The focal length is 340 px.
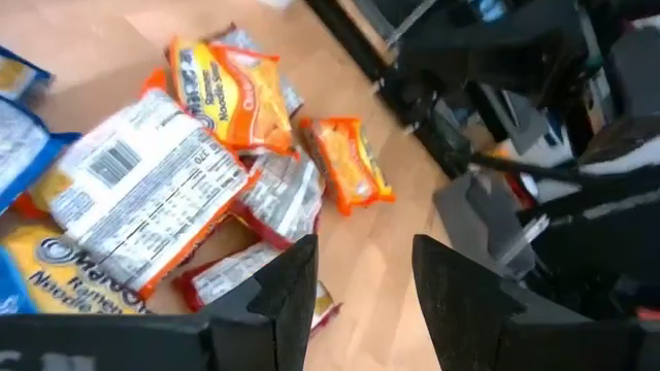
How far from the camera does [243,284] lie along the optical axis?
70mm

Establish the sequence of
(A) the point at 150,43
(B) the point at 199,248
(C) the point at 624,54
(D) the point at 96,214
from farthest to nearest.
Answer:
1. (A) the point at 150,43
2. (B) the point at 199,248
3. (D) the point at 96,214
4. (C) the point at 624,54

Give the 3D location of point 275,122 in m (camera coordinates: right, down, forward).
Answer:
(-0.055, -0.065, 0.323)

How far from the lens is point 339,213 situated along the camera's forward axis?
442mm

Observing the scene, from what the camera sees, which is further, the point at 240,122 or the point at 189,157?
the point at 240,122

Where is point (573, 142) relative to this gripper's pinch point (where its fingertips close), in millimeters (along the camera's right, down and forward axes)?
(119, -44, 68)

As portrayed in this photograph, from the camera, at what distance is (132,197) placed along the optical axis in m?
0.24

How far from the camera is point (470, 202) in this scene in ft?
1.94

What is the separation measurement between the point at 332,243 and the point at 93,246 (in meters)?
0.25

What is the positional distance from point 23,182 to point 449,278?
0.812ft

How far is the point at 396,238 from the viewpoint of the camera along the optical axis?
503mm

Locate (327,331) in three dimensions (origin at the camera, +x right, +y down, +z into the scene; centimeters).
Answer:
(-0.6, 15.2, 35.6)

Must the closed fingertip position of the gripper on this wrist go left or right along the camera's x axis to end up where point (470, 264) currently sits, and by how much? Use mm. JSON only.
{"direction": "right", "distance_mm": 24}

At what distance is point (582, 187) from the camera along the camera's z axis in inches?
24.28

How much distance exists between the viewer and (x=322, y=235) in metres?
0.41

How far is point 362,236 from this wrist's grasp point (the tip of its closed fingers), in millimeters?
349

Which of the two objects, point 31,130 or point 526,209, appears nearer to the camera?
point 31,130

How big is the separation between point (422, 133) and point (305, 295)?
2.094ft

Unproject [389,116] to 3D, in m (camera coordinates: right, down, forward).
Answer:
(0.108, -0.138, 0.642)

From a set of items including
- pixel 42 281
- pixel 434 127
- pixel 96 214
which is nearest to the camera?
pixel 42 281

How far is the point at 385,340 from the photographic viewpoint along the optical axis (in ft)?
1.33

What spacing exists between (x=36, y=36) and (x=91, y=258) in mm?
201

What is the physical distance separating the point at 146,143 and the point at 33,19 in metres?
0.17

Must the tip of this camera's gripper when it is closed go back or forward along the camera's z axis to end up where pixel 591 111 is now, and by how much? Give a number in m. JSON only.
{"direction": "forward", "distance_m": 0.044}

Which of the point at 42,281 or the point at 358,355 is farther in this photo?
the point at 358,355

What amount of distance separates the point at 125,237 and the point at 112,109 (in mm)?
132

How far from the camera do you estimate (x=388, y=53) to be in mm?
731
